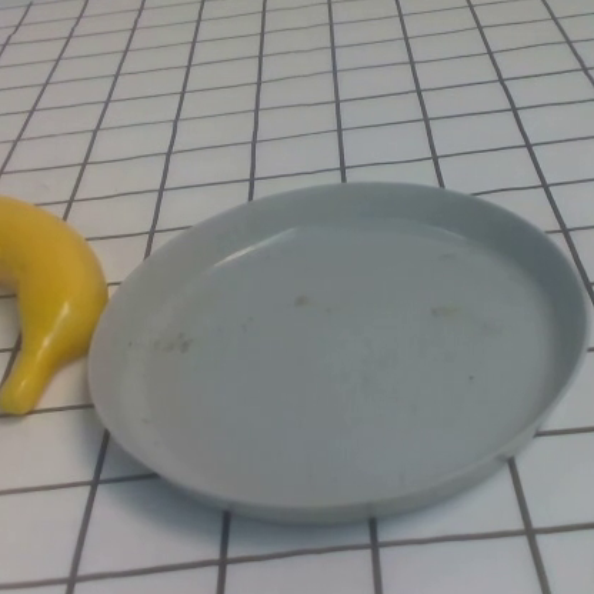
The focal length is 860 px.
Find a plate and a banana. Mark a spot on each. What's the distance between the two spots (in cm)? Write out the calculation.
Plate: pixel (337, 351), depth: about 34.1 cm
Banana: pixel (3, 240), depth: about 37.5 cm
Offset in the image plane: about 15.2 cm
Depth offset = 37.5 - 34.1 = 3.4 cm
Total distance = sqrt(offset in the image plane^2 + depth offset^2) = sqrt(15.2^2 + 3.4^2) = 15.6 cm
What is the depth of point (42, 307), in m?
0.346
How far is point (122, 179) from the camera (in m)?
0.467
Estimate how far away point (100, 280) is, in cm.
36.6
